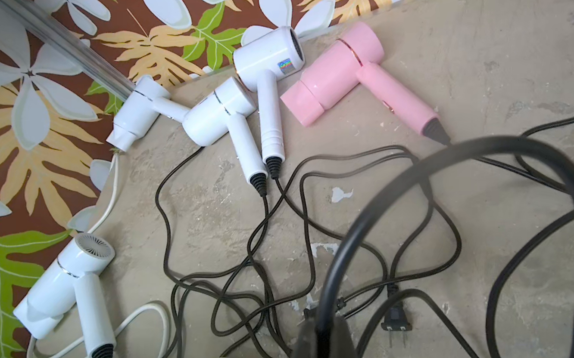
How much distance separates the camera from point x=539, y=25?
about 33.7cm
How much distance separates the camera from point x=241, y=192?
about 47.2cm
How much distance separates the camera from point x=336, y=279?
about 8.1cm
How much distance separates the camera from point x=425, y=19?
about 43.6cm
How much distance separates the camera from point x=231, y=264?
about 42.0cm
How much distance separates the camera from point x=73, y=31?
about 70.1cm
